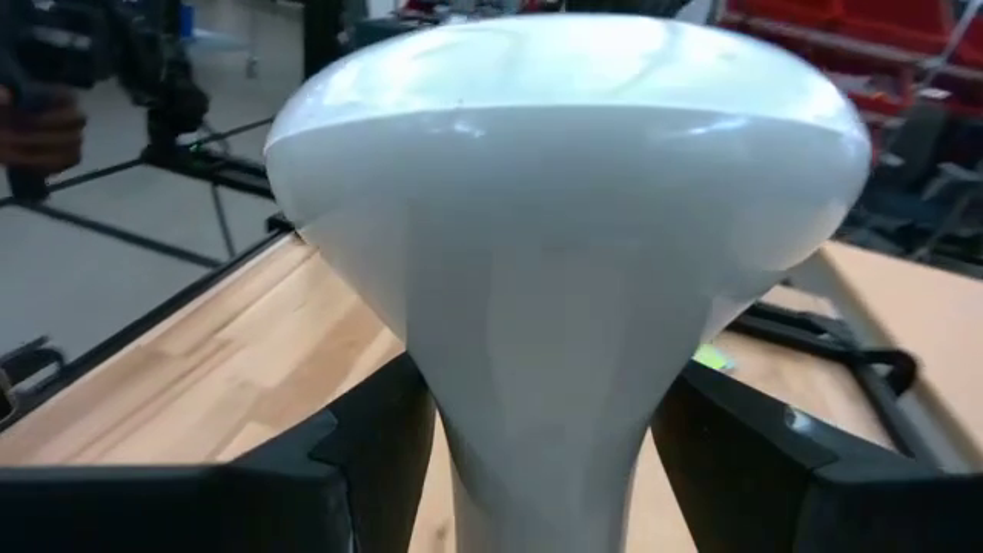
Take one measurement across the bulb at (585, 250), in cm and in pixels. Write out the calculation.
Real size ≈ 7.1 cm
Edges: (405, 345), (855, 110)
Size in the image = √((855 − 405)² + (345 − 110)²) = 508 px
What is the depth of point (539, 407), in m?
0.076
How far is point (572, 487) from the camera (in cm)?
8.3
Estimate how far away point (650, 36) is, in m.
0.063
